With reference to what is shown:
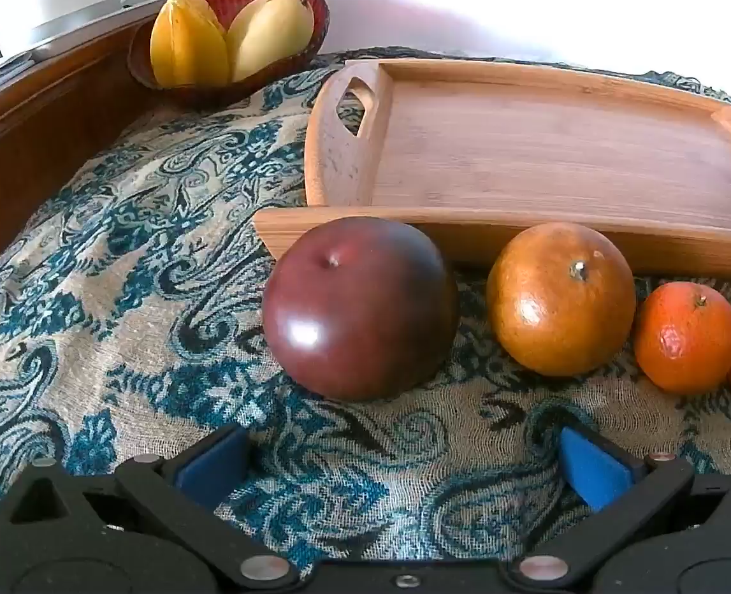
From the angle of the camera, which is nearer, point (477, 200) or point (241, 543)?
point (241, 543)

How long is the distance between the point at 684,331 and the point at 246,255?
18.2 centimetres

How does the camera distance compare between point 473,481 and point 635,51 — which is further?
point 635,51

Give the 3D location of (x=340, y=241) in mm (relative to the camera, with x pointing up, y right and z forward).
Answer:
(18, -8, 152)

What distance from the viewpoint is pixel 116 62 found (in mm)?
433

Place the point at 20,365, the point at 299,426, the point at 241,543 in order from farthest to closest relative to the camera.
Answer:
the point at 20,365 → the point at 299,426 → the point at 241,543

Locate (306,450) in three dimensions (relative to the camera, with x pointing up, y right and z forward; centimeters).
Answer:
(-4.8, -1.9, 14.5)

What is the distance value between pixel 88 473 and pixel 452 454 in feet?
0.426

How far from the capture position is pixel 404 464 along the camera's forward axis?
0.437 feet

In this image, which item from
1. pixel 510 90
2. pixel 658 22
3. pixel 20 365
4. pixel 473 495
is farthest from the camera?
pixel 658 22

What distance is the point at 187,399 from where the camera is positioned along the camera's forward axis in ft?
0.539

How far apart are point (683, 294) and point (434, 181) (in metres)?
0.137

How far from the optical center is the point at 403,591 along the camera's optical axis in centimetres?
5.3

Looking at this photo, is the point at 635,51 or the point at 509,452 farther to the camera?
the point at 635,51

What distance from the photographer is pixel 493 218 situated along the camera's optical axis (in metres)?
0.176

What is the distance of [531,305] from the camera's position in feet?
0.467

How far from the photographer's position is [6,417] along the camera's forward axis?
0.538 ft

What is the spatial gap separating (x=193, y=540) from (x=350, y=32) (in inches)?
27.19

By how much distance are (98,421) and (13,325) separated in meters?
0.108

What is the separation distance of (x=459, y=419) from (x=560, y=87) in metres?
0.335

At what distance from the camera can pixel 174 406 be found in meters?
0.163

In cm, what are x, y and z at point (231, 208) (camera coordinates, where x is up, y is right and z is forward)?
(4.9, -7.3, 25.0)

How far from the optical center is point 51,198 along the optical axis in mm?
336
